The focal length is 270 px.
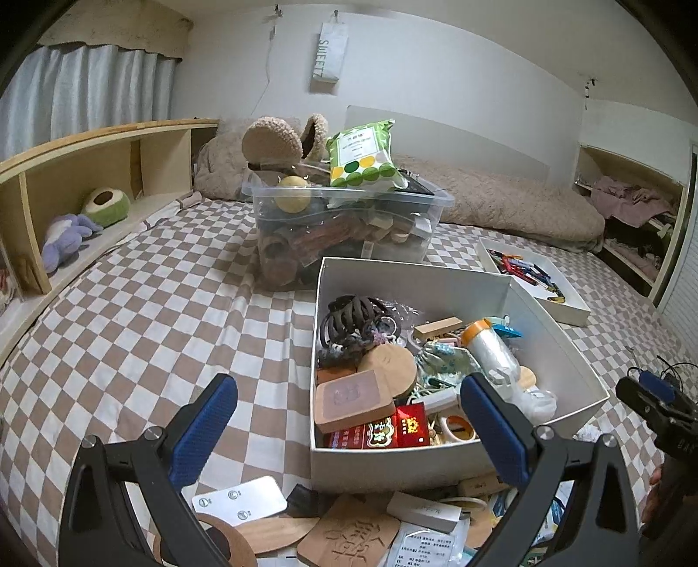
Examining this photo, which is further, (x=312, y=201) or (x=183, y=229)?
(x=183, y=229)

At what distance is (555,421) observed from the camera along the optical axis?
0.151 metres

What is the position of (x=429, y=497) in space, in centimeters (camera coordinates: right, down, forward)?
(7.8, 18.7, 19.2)

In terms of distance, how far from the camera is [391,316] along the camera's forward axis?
36.2 centimetres

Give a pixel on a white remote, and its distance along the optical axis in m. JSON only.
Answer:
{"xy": [240, 502], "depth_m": 0.169}

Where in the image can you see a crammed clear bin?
(345, 227)

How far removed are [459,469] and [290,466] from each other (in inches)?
6.07

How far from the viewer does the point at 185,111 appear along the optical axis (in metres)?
0.880

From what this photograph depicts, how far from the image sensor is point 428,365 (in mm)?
293

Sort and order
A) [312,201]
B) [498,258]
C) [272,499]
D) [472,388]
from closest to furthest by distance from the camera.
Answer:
[472,388], [272,499], [312,201], [498,258]

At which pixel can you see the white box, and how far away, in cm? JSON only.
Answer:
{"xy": [393, 462], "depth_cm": 14.9}

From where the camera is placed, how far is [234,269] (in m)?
0.502

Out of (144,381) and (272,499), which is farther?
(144,381)

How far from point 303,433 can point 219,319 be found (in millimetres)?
227

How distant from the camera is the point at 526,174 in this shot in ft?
3.587

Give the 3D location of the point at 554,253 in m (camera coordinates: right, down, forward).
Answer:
(0.871, -0.190, 0.860)

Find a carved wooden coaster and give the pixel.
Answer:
[349, 539]

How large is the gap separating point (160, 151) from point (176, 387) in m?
0.937

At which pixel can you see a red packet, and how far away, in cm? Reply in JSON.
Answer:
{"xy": [393, 430], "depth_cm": 20.5}

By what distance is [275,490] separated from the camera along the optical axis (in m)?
0.188

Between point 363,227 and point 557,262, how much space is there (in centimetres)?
86.8

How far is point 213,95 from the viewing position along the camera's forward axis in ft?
2.826
